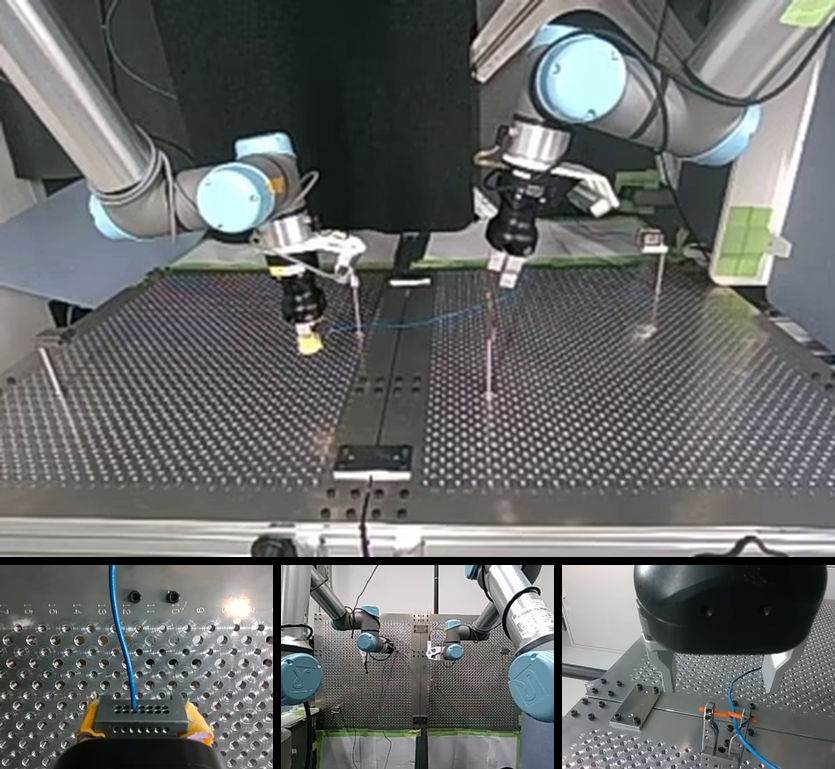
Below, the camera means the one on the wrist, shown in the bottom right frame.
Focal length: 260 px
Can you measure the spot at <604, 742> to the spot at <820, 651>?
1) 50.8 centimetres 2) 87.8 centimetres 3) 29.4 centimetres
1)
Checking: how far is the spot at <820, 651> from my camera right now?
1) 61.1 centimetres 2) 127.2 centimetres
1)
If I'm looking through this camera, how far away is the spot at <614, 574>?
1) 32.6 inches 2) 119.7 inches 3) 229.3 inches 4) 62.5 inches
4)
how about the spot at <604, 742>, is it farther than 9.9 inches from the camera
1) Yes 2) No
1)
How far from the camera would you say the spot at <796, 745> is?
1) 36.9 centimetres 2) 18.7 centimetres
1)
